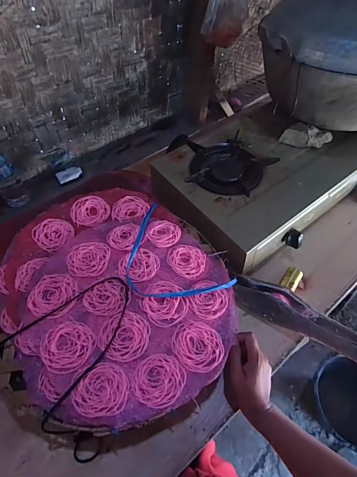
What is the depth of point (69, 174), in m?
0.972
